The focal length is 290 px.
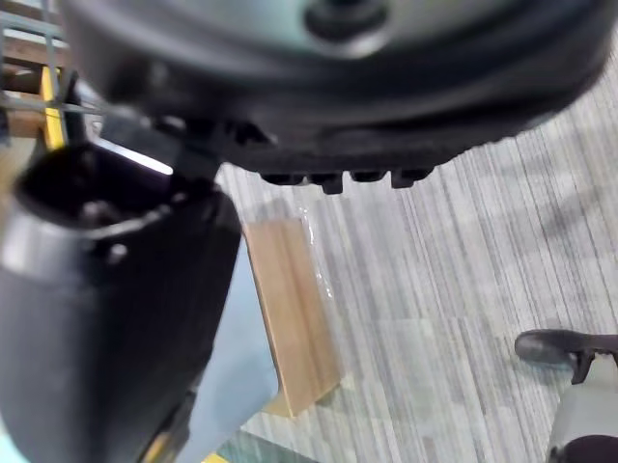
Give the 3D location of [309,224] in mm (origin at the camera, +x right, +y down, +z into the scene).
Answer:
(-18, -39, 905)

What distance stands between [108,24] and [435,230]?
2.244ft

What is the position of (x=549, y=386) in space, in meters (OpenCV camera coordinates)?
(0.457, 0.291, 0.565)

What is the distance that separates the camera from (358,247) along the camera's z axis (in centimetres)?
79.9

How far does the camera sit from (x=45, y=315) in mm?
47

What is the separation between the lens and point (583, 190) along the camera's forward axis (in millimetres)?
489

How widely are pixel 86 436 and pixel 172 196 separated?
49 mm

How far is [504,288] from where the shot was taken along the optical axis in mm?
589

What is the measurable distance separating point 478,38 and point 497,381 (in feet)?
2.516

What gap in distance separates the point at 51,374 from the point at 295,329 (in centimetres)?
89.9

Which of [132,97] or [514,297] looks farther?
[514,297]

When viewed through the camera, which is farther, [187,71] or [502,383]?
[502,383]

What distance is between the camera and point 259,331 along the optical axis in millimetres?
830

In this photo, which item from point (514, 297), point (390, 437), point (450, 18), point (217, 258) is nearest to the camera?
point (450, 18)

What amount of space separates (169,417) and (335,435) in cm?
111.9

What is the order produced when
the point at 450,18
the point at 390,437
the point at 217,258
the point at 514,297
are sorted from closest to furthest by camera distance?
the point at 450,18 < the point at 217,258 < the point at 514,297 < the point at 390,437

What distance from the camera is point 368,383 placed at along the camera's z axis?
85.9cm

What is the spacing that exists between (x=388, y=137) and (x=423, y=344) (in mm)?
766

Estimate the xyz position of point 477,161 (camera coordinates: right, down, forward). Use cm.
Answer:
(32.3, -15.1, 58.2)

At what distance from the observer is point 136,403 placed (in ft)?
0.207

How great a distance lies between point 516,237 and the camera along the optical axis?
22.15 inches

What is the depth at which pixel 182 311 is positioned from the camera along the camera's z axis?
63mm
